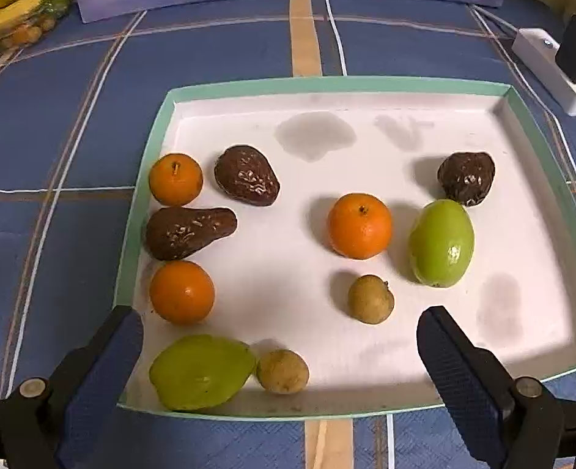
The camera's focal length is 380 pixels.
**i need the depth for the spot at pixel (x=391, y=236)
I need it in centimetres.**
20.9 centimetres from the camera.

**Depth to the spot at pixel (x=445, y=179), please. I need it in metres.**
It's roughly 0.227 metres from the lens.

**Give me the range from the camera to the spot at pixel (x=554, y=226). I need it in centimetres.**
22.4 centimetres.

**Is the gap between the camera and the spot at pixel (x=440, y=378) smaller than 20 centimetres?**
Yes

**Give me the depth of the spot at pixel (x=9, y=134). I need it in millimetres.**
About 300 millimetres.

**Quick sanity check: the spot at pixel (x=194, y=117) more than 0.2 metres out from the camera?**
Yes

